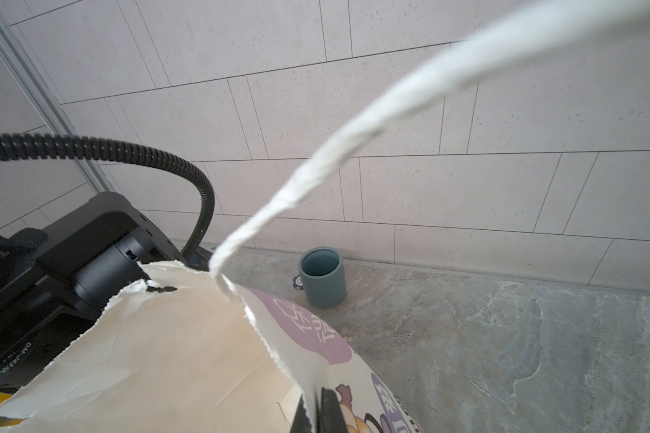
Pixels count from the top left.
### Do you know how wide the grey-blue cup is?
approximately 7.0 centimeters

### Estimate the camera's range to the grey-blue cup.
approximately 43.9 centimeters

